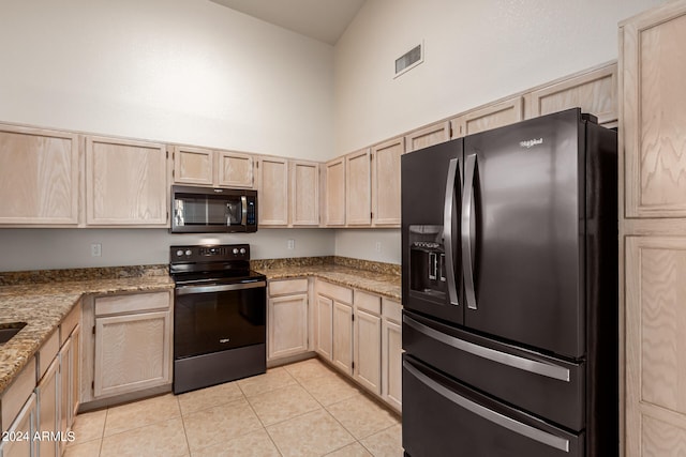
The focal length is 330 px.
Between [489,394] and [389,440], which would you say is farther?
[389,440]

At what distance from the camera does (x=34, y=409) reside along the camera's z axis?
1.46 metres

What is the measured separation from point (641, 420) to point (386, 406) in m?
1.83

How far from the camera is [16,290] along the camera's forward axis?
8.38ft

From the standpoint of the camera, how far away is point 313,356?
3.72m

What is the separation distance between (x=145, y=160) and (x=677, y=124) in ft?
11.5

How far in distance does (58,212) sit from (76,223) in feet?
0.47

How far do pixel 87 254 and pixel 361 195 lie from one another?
8.61 ft

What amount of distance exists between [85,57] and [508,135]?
368cm

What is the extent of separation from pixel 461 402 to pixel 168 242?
306 cm

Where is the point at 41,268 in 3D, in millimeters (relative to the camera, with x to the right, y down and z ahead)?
(-2641, 347, 2904)

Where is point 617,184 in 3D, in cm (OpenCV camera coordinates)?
(106, -17, 128)

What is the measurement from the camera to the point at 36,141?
2.60 metres

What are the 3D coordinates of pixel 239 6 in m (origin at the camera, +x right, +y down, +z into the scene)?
(-1.16, -2.49, 3.72)

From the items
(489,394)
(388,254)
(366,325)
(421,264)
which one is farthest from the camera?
(388,254)

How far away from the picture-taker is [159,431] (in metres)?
2.37

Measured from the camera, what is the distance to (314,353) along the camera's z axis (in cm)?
373

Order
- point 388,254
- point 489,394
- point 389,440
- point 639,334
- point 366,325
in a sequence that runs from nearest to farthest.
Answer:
point 639,334
point 489,394
point 389,440
point 366,325
point 388,254

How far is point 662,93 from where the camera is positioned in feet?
3.75

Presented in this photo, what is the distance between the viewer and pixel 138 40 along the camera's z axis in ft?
10.7

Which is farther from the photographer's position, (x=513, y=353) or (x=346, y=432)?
(x=346, y=432)

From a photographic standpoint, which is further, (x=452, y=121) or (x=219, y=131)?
(x=219, y=131)

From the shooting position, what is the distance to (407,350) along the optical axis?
6.47ft
